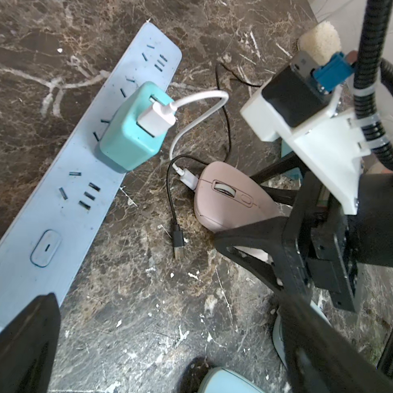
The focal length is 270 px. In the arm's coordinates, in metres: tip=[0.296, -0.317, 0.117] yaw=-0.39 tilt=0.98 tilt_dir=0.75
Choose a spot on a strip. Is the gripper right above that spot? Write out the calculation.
Strip: pixel (76, 183)
Spot straight below the gripper: (81, 292)
Offset right in the image ≈ -0.018 m
Offset up in the image ≈ 0.060 m
Image right, in the arm's axes = (cos(yaw), sin(yaw)) = (cos(-0.39), sin(-0.39)) = (0.925, -0.380)
Image up, in the arm's axes = (-sin(yaw), cos(yaw)) = (0.380, 0.925)
Move = offset right · image right + offset up · image up = -0.018 · (0.925, -0.380) + 0.060 · (0.380, 0.925) = (0.006, 0.062) m
Target = tip + move = (0.296, -0.317) + (0.006, 0.062) = (0.302, -0.255) m
Length of the move = √(0.006² + 0.062²) = 0.062 m
Lined up (within 0.02 m)? 0.062 ≥ 0.02, so no
